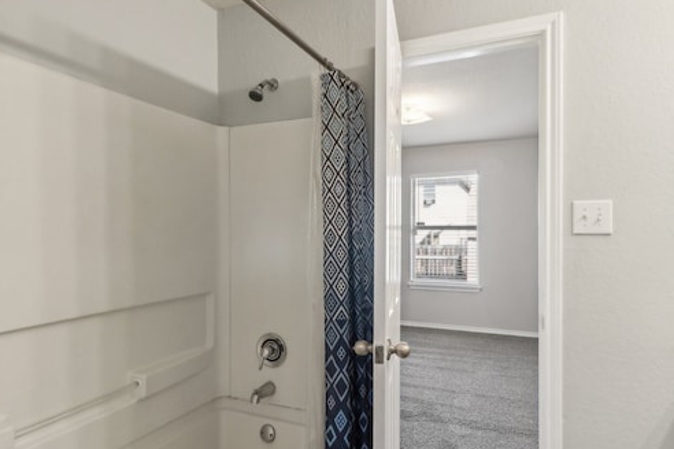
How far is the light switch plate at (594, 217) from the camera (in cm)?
138.1
